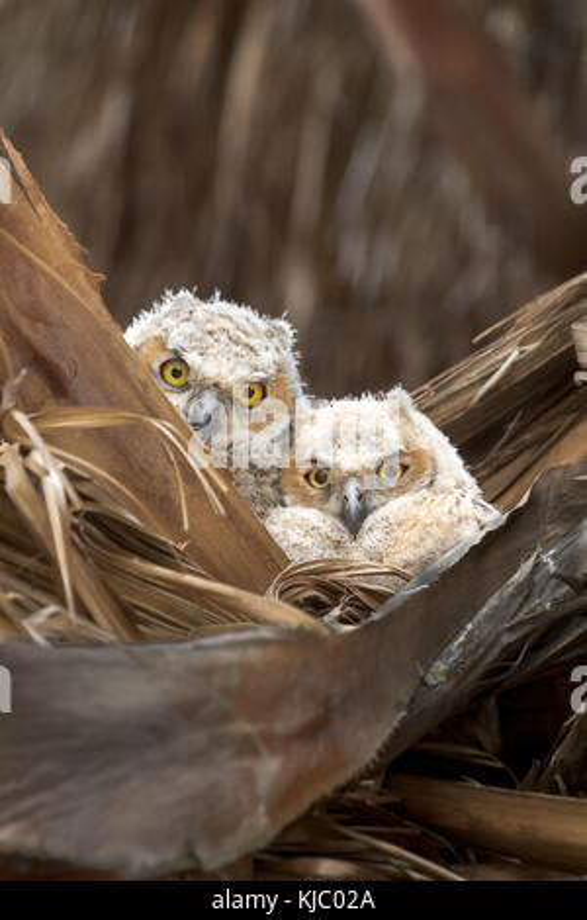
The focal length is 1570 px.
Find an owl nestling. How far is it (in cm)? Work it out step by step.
Pixel: (376, 486)
Endpoints: (284, 470), (497, 513)
Size in the image = √((497 - 284)² + (513 - 470)²) = 217 px
Actual size ≈ 12.0 cm
Distance from the camera = focal length × actual size / size in the image = 1570 × 12.0 / 217 = 86.8 cm
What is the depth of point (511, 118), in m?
1.03
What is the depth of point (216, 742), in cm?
60.8
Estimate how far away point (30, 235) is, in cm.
72.5
